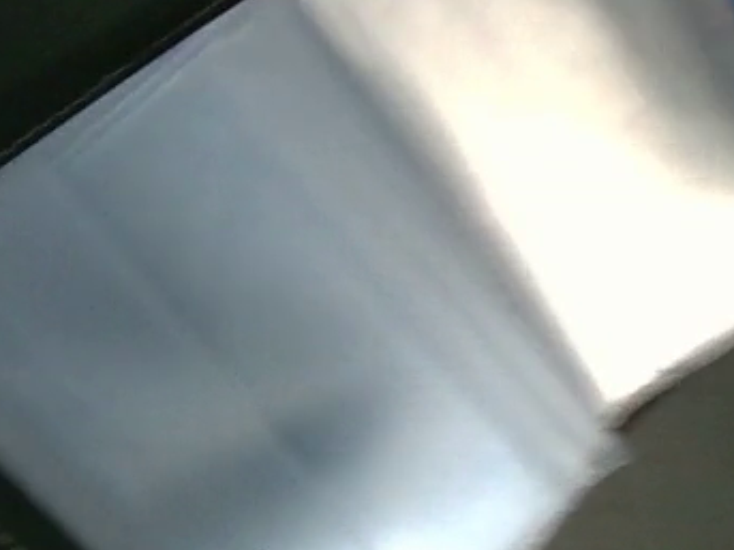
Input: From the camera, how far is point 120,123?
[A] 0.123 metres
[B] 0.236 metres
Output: [A] 0.123 metres
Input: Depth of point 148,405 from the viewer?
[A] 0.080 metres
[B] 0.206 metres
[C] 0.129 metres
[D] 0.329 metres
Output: [C] 0.129 metres
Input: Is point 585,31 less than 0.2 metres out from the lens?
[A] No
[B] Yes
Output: [B] Yes
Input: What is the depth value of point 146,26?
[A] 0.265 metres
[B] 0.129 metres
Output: [B] 0.129 metres
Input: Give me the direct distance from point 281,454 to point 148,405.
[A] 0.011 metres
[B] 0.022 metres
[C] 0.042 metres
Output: [B] 0.022 metres
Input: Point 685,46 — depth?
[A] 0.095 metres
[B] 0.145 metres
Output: [B] 0.145 metres
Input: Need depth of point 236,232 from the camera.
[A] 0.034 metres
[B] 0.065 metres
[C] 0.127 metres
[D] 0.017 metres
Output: [C] 0.127 metres
